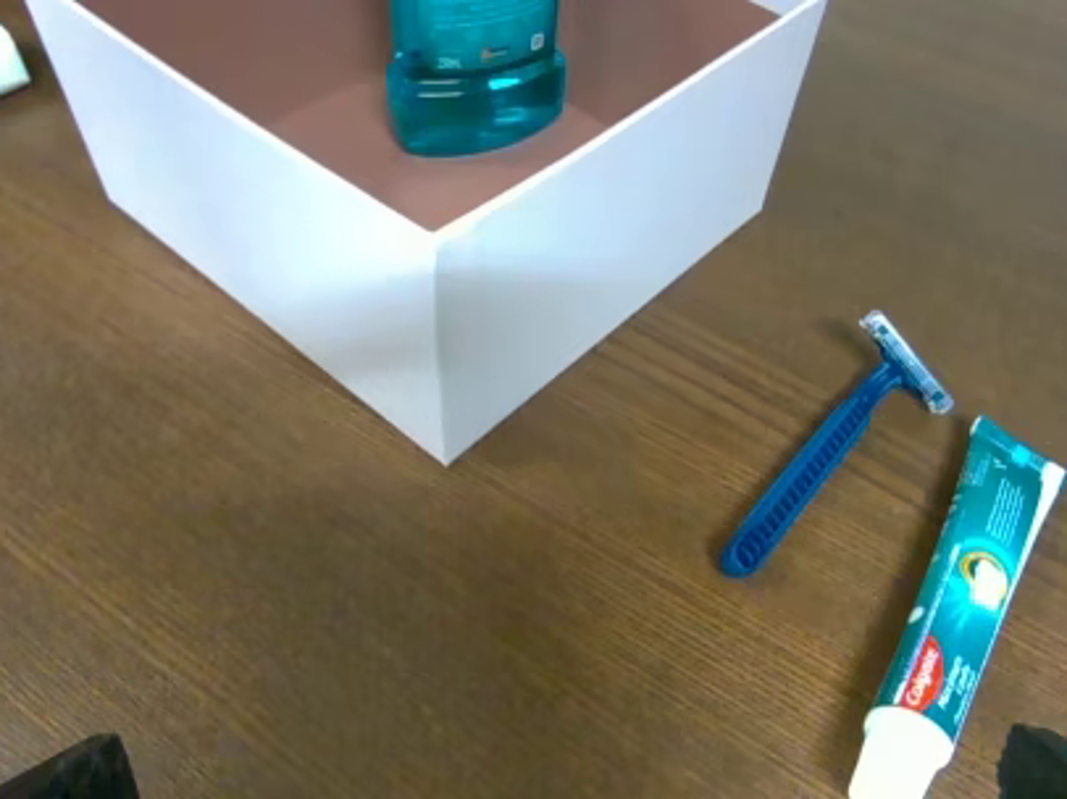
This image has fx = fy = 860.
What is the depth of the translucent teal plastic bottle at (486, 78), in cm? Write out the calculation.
Real size: about 7.3 cm
Edge pixels: (390, 78), (563, 78)
Apparent size = 563 - 390 = 173 px
Distance from the camera = focal length * real size / apparent size = 860 * 7.3 / 173 = 36.3 cm
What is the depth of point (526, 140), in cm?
38.6
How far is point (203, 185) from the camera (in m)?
0.271
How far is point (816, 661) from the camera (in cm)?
24.6
